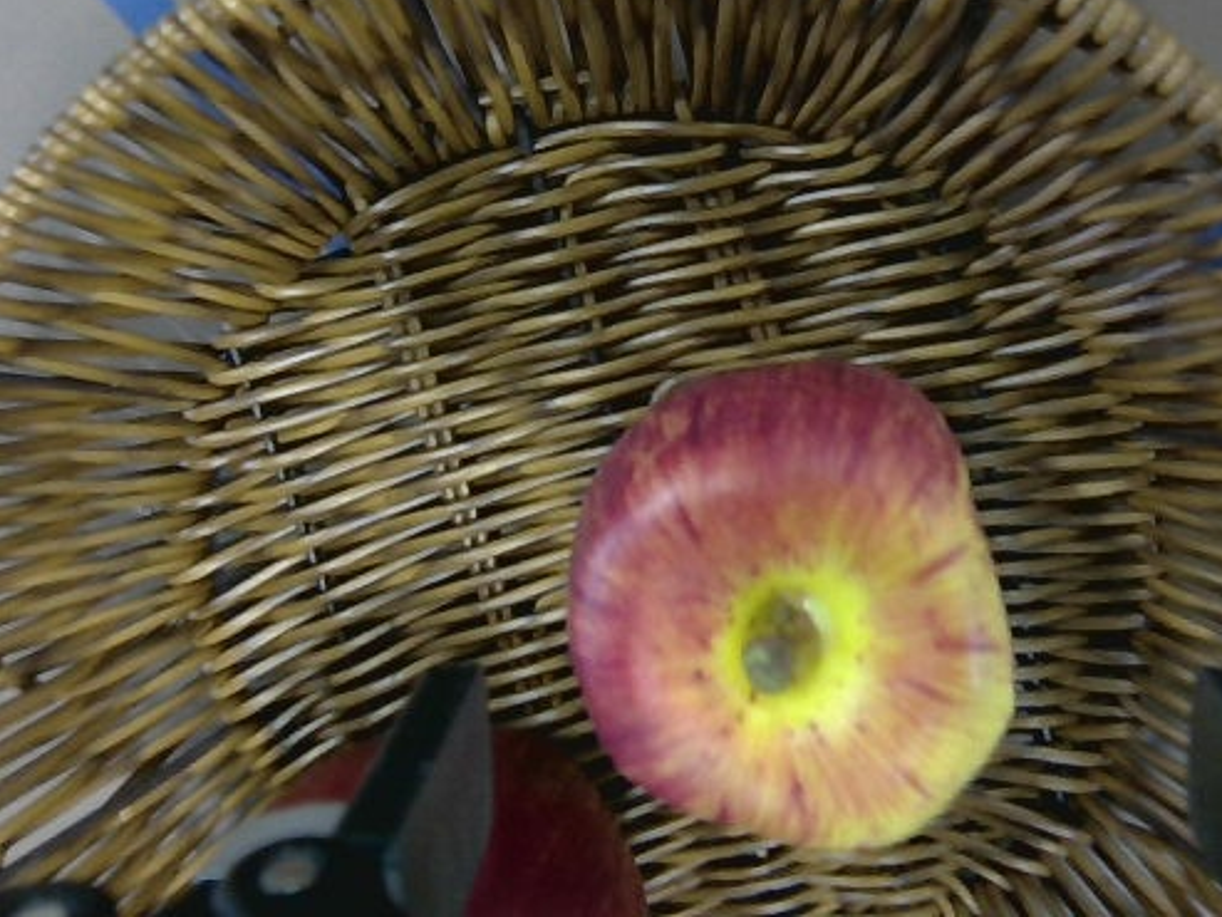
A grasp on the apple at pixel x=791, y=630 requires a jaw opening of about 7cm.
